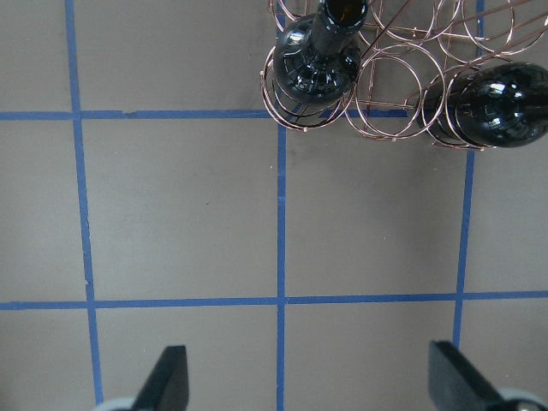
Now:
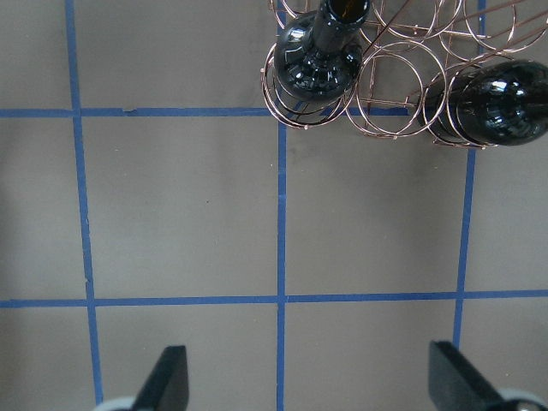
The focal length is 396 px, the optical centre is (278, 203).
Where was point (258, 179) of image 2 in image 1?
[257, 181]
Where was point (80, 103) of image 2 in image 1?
[80, 105]
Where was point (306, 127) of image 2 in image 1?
[305, 129]
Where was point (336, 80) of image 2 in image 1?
[335, 83]
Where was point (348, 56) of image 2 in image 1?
[347, 59]
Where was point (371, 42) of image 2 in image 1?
[369, 44]
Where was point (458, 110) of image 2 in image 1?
[457, 112]
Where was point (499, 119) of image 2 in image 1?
[498, 121]
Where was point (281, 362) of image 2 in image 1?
[281, 364]
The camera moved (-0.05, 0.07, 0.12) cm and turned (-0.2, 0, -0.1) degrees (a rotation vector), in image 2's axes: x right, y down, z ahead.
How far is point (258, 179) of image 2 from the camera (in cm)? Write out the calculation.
In image 1: (257, 181)
Lens distortion: small
With the camera's turn undone = (257, 181) rotated by (0.2, 0, 0.1) degrees = (257, 180)
Disparity in x = 257 - 258 = -1 px, too small to triangulate
Depth by eye ≈ 49.1 cm
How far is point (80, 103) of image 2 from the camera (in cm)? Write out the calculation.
In image 1: (80, 105)
Lens distortion: small
With the camera's turn undone = (80, 105) rotated by (0.2, 0, 0.1) degrees = (80, 103)
Disparity in x = 80 - 80 = 0 px, too small to triangulate
Depth by eye ≈ 46.7 cm
